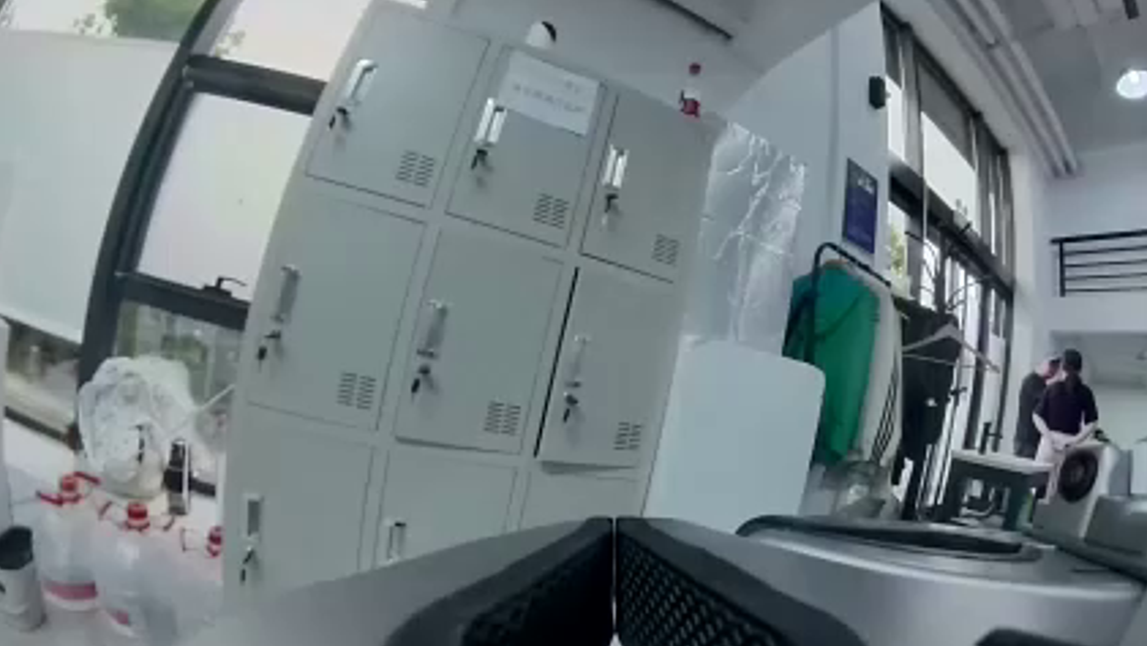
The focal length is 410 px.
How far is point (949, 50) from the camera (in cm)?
298.4
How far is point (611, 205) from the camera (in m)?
0.911
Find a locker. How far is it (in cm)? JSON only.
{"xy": [489, 298], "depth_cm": 80.2}
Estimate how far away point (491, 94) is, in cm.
80.4
